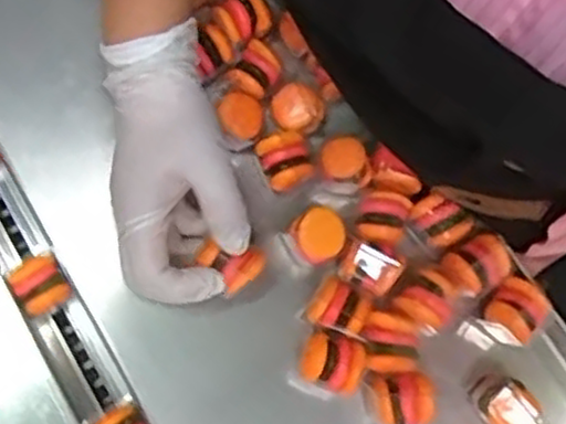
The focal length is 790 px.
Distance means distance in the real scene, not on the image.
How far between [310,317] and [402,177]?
0.328 ft

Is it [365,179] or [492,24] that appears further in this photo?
[365,179]

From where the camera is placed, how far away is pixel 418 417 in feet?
1.480

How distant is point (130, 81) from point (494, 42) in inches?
8.15

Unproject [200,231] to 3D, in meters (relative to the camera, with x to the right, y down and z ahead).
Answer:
(-0.049, 0.011, 0.461)

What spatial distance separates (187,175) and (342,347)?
134 mm

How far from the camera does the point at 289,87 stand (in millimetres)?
486

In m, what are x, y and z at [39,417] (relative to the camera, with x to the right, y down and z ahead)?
(-0.141, 0.119, 0.446)

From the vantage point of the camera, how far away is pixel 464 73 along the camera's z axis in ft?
0.983

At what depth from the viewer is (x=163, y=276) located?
413 millimetres

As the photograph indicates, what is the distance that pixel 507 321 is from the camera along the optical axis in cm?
48.0

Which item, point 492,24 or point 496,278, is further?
point 496,278

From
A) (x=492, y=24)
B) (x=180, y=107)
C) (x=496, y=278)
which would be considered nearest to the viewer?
(x=492, y=24)

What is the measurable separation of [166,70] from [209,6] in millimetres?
103

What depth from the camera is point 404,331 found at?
0.459 metres

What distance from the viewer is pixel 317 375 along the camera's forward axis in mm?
453

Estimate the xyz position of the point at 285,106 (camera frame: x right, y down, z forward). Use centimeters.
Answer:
(0.1, -6.5, 48.7)

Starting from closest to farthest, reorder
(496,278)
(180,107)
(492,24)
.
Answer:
(492,24) < (180,107) < (496,278)

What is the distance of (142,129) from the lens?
0.419m

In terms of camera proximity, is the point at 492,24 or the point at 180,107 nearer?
the point at 492,24

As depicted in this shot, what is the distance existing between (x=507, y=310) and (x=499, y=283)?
0.016 m

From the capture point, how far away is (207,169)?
405 mm

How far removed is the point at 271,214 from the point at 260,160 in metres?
0.036
